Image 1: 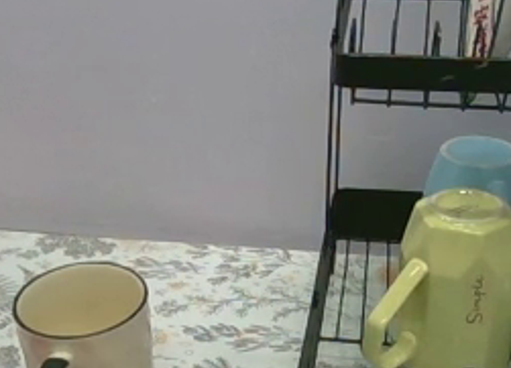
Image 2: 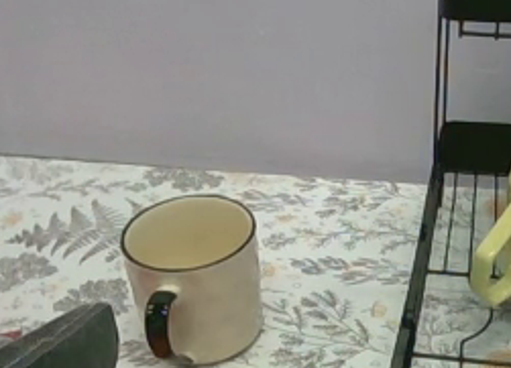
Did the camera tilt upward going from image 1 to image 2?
no
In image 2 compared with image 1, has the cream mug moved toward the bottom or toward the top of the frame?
toward the top
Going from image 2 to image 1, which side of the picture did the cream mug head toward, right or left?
left
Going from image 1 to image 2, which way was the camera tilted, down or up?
down
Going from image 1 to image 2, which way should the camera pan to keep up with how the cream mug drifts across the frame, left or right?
right
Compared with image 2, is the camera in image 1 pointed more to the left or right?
right
